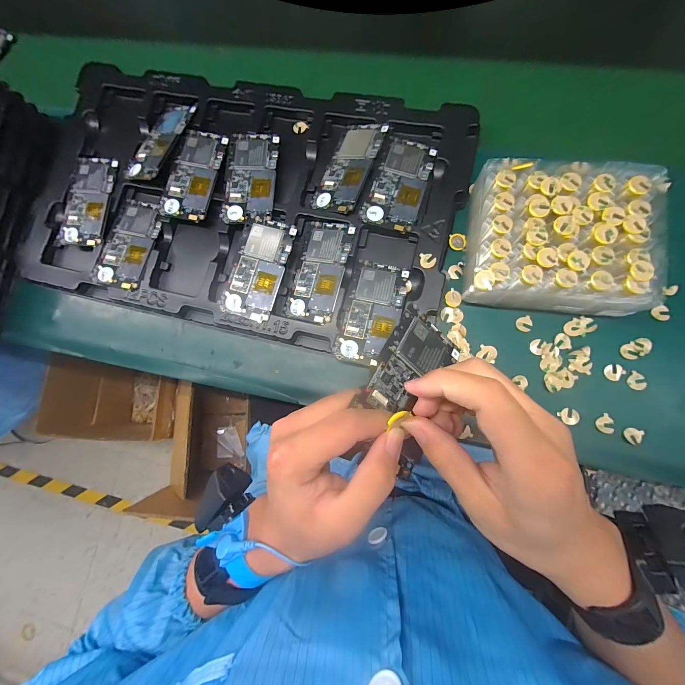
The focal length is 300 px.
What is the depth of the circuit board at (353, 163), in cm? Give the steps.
Endpoints: (367, 125), (330, 209)
Physical size ≈ 11.5 cm
Apparent size = √((367 − 330)² + (209 − 125)²) = 92 px
Depth = focal length × physical size ÷ apparent size = 300 × 11.5 ÷ 92 = 37.5 cm
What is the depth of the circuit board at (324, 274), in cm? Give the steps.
Endpoints: (334, 223), (305, 320)
Physical size ≈ 12.4 cm
Apparent size = √((334 − 305)² + (320 − 223)²) = 101 px
Depth = focal length × physical size ÷ apparent size = 300 × 12.4 ÷ 101 = 36.8 cm
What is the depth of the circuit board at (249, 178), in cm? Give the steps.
Endpoints: (254, 134), (243, 222)
Physical size ≈ 11.5 cm
Apparent size = √((254 − 243)² + (222 − 134)²) = 89 px
Depth = focal length × physical size ÷ apparent size = 300 × 11.5 ÷ 89 = 38.8 cm
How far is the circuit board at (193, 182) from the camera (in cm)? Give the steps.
Endpoints: (206, 132), (180, 218)
Physical size ≈ 11.9 cm
Apparent size = √((206 − 180)² + (218 − 132)²) = 90 px
Depth = focal length × physical size ÷ apparent size = 300 × 11.9 ÷ 90 = 39.7 cm
